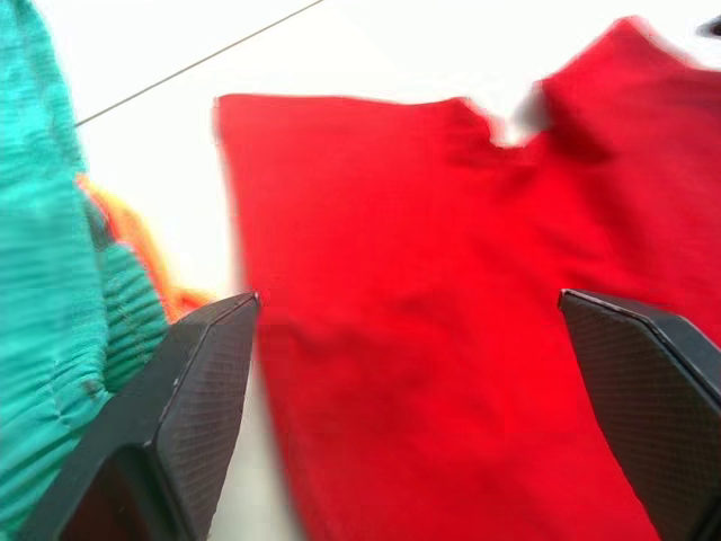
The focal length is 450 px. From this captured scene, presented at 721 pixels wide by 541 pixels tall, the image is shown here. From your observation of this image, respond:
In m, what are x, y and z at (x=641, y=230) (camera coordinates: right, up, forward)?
(0.117, 0.017, 0.182)

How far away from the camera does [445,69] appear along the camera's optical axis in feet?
0.781

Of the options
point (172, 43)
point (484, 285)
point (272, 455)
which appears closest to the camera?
point (272, 455)

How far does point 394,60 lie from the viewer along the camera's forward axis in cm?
23.4

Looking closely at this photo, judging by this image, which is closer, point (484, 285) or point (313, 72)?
point (484, 285)

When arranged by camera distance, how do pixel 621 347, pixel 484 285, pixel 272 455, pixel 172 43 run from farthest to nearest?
pixel 172 43 → pixel 484 285 → pixel 272 455 → pixel 621 347

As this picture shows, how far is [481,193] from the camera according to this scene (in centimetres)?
18.4

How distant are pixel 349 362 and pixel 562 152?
0.156 metres

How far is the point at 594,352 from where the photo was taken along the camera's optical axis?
0.085 meters

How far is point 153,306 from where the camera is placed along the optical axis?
116 millimetres

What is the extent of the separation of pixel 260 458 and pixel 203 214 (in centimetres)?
8.4

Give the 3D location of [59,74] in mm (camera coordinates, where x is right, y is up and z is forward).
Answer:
(-119, 78, 173)

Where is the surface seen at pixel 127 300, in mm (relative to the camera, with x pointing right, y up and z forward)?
(-59, -7, 113)

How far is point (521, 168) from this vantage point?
19.7 cm

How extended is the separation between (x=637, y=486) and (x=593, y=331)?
1.07 inches

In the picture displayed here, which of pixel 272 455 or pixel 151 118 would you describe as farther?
pixel 151 118

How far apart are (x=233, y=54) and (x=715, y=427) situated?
0.735 ft

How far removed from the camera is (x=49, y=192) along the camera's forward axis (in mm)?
120

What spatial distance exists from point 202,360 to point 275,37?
0.678ft

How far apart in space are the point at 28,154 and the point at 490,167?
0.554 ft

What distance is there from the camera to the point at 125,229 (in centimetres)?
13.3

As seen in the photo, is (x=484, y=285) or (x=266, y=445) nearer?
(x=266, y=445)

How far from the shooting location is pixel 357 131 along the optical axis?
19.4 cm
